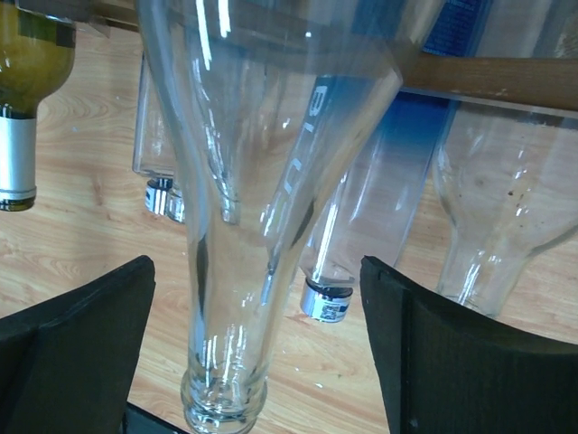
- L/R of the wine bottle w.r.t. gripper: left
